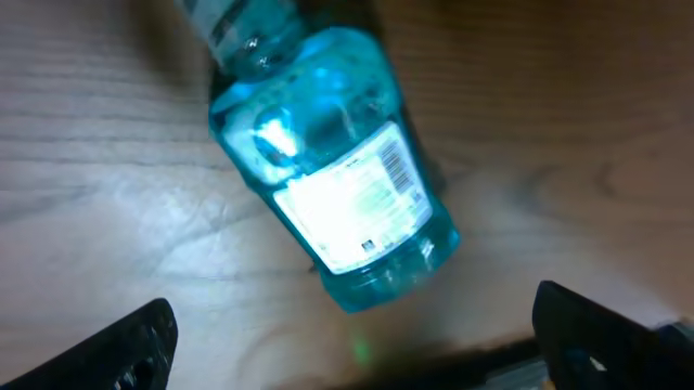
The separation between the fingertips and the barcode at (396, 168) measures 7.6 centimeters.
